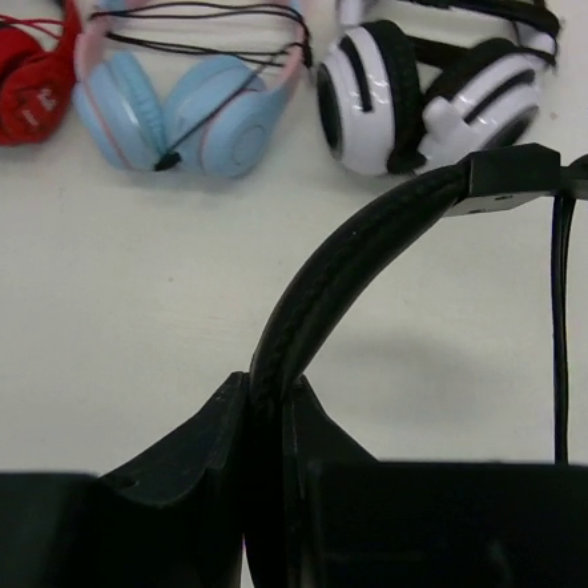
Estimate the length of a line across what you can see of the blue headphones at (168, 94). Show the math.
True size ≈ 15.1 cm
Edge pixels: (73, 91), (288, 99)
Size in the image = √((288 − 73)² + (99 − 91)²) = 215 px
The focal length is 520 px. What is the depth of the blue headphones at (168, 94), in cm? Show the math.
Distance from the camera = focal length × true size / size in the image = 520 × 15.1 / 215 = 36.5 cm
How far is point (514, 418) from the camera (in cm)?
37.2
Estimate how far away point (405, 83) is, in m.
0.32
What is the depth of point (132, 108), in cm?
34.7
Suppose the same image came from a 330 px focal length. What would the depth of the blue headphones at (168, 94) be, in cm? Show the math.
Distance from the camera = focal length × true size / size in the image = 330 × 15.1 / 215 = 23.2 cm
